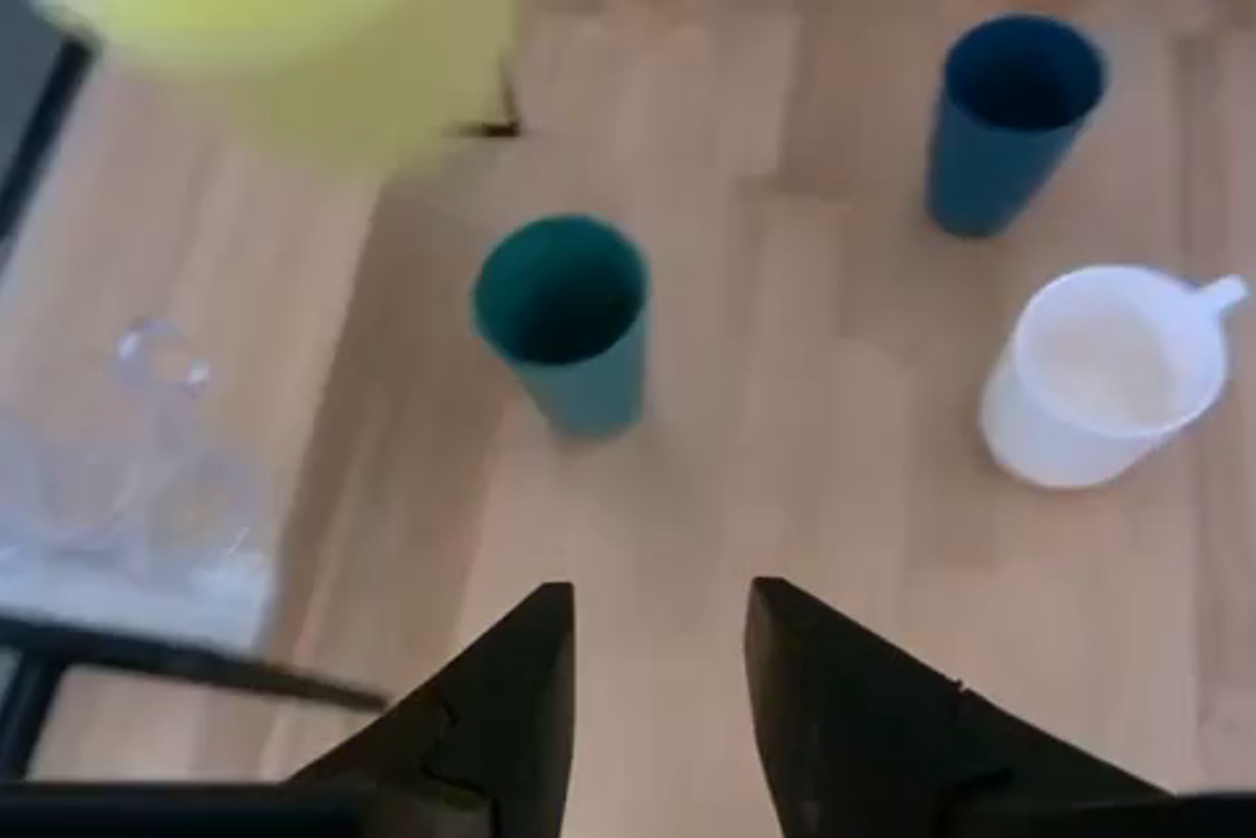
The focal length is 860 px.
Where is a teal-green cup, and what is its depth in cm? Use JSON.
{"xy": [562, 278], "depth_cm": 45.0}
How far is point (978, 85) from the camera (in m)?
0.464
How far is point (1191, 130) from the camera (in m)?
0.515
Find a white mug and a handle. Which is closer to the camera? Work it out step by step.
White mug: at (1107, 378), depth ~ 44.6 cm
Handle: at (1225, 291), depth ~ 39.3 cm
Depths: 39.3 < 44.6
Answer: handle
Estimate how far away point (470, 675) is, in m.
0.079
